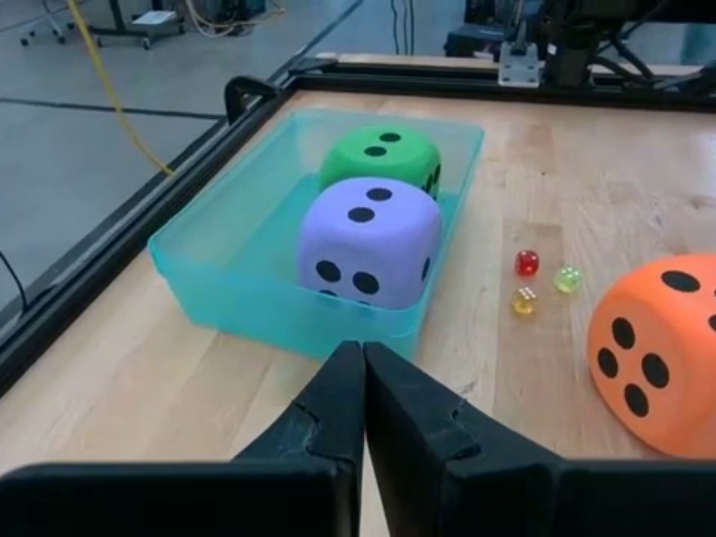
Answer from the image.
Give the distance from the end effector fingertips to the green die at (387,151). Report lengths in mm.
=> about 281 millimetres
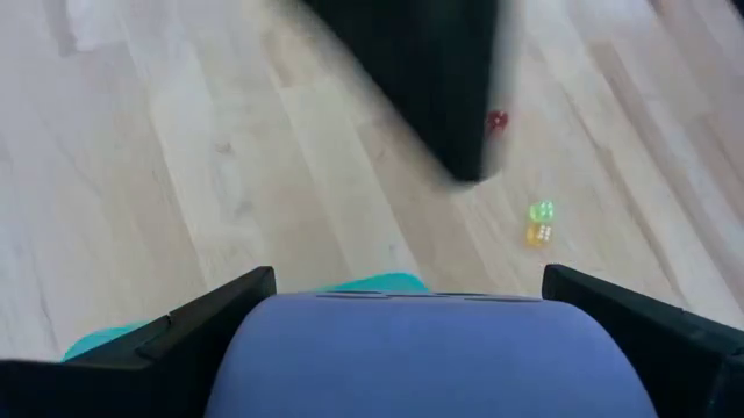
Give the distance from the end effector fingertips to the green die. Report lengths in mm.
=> about 227 millimetres
